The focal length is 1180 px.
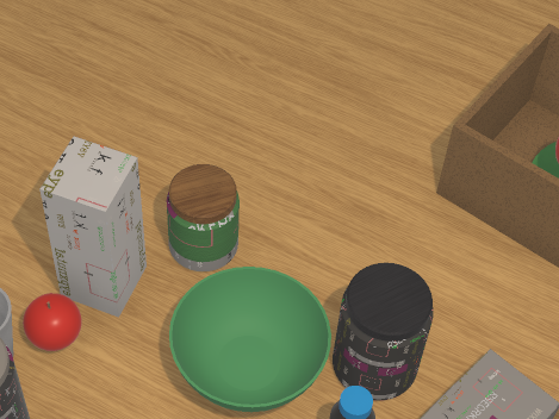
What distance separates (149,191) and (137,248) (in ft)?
0.436

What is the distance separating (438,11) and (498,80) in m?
0.261

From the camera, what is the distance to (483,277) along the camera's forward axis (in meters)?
1.300

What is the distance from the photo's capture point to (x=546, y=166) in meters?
1.374

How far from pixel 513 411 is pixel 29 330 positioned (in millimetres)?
488

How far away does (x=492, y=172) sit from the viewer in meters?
1.279

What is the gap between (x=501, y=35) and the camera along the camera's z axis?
1.523m

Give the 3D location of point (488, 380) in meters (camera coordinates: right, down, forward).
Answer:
(0.207, 0.170, 1.183)

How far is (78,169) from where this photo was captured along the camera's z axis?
1.122m

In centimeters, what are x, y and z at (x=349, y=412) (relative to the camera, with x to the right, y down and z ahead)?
(6.3, 18.4, 106.9)

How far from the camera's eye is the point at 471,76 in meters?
1.477

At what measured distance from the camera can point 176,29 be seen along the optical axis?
1.506 meters

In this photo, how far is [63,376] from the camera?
1.204 m

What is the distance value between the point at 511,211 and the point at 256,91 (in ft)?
1.149

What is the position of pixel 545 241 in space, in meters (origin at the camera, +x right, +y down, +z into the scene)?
(0.289, 0.034, 1.298)

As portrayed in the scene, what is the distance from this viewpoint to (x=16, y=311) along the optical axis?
1247mm
